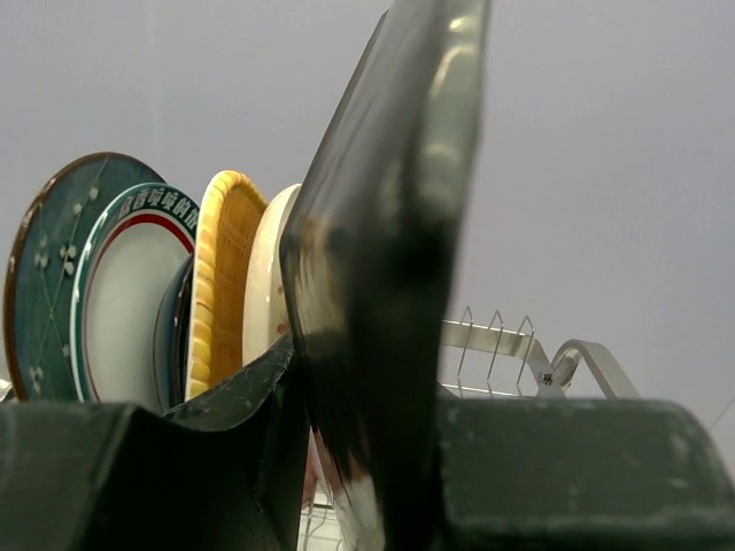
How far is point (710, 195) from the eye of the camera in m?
0.50

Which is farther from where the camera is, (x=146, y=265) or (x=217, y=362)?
(x=146, y=265)

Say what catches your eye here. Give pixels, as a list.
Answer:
- dark square plate [391, 230]

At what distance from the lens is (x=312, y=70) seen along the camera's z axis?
455 mm

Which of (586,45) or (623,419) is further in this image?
(586,45)

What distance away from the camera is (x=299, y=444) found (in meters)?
0.12

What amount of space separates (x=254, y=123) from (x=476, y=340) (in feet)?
1.06

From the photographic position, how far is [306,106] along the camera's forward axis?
47.1cm

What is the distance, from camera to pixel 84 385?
0.738 feet

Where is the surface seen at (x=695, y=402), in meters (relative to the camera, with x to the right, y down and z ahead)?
(0.486, 0.176, 0.643)

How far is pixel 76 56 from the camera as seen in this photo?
450mm

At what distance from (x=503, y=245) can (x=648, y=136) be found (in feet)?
0.61

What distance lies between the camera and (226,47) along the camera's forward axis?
1.467ft

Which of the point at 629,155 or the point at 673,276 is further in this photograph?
the point at 673,276

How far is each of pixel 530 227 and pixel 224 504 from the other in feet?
1.71

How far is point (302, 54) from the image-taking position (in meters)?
0.45

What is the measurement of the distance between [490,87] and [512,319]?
0.28 metres

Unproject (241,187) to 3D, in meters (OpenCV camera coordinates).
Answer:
(-0.071, -0.056, 0.274)
